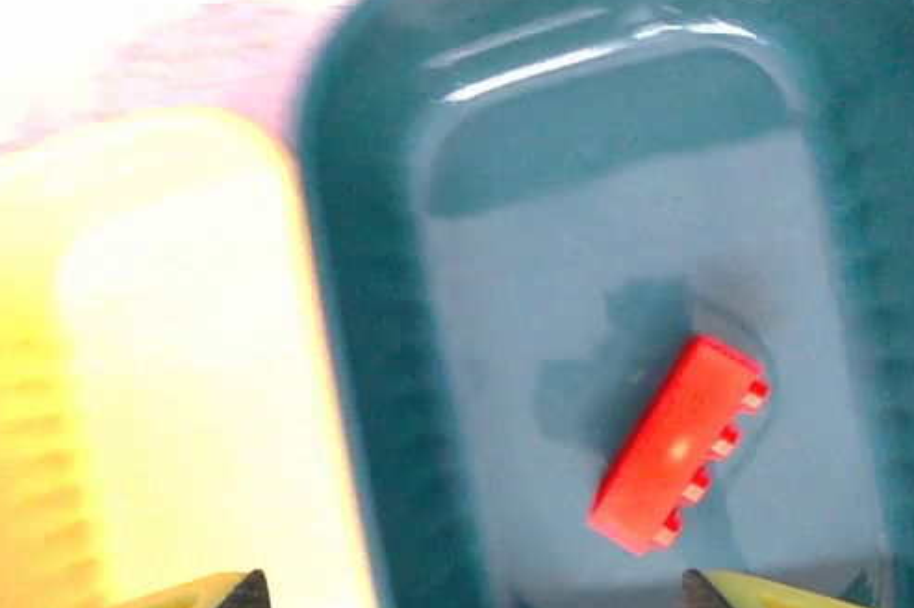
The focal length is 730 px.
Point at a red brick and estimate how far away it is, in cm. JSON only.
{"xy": [679, 443], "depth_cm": 21.0}
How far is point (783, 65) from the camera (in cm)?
22.9
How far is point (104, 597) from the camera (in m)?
0.299
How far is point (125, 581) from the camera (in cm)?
30.2
